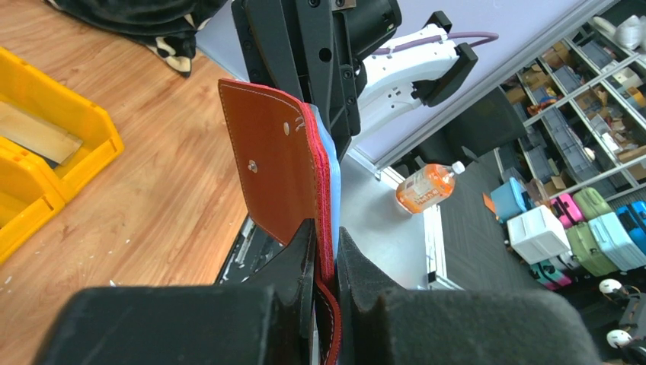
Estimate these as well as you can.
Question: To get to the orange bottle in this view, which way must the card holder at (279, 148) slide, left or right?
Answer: Right.

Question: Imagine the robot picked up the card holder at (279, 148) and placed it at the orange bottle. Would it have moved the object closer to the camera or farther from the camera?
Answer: Farther.

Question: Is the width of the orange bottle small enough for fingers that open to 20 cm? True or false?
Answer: True.

